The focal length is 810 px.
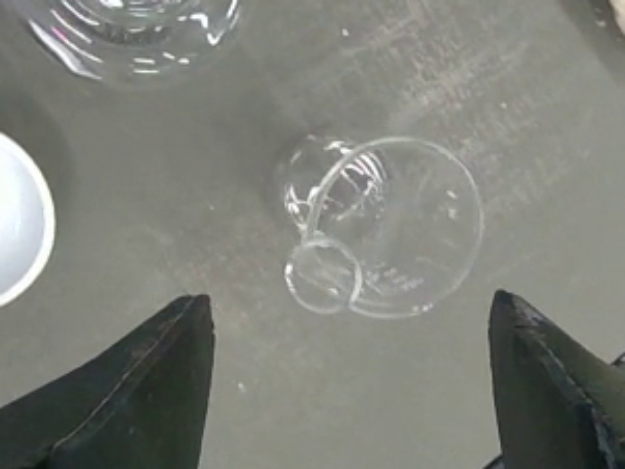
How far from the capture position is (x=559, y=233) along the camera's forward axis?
1.134ft

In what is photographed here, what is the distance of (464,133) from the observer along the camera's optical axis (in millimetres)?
326

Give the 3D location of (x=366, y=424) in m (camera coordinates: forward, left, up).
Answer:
(0.341, -0.023, -0.079)

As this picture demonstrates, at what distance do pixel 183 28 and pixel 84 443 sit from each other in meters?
0.174

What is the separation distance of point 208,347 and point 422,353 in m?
0.206

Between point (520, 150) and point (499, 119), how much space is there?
0.054 feet

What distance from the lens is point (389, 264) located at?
327 mm

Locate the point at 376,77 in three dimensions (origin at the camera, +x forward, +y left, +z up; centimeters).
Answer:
(31.2, -2.5, 6.1)

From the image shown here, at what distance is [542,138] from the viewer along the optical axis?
335mm

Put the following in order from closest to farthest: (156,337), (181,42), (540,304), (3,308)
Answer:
(156,337)
(181,42)
(3,308)
(540,304)

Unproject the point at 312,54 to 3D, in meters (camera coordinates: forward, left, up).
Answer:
(0.304, 0.000, 0.068)

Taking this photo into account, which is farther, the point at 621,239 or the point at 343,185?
the point at 621,239

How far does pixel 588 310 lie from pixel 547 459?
10.66 inches

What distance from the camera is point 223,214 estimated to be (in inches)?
12.11

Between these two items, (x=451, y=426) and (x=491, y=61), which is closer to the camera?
(x=491, y=61)

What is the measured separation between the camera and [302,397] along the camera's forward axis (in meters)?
0.331

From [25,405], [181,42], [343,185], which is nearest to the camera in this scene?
[25,405]

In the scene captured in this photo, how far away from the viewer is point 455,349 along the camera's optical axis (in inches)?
13.55

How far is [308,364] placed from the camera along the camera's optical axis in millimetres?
328

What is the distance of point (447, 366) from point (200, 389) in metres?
0.220

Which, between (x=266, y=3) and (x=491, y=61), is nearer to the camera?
(x=266, y=3)

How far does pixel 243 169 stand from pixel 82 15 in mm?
95

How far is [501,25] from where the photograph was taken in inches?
12.61
